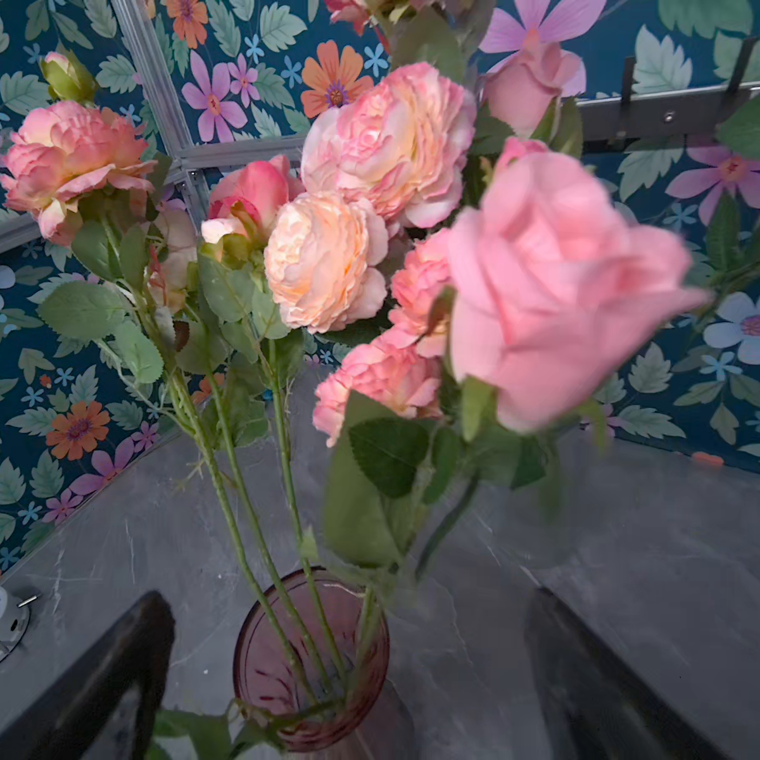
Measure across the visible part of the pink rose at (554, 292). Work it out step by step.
True size ~ 4.8 cm
Edge pixels: (481, 201), (615, 367)
Size in pixels = sqrt((615 - 481)**2 + (367 - 201)**2) = 213 px
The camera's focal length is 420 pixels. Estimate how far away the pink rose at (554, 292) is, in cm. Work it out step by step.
Distance = focal length * true size / size in pixels = 420 * 4.8 / 213 = 9.5 cm
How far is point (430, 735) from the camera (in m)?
0.394
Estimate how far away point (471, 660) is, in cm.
43.3
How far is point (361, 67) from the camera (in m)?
0.535
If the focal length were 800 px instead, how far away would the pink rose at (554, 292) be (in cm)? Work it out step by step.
Distance = focal length * true size / size in pixels = 800 * 4.8 / 213 = 18.0 cm
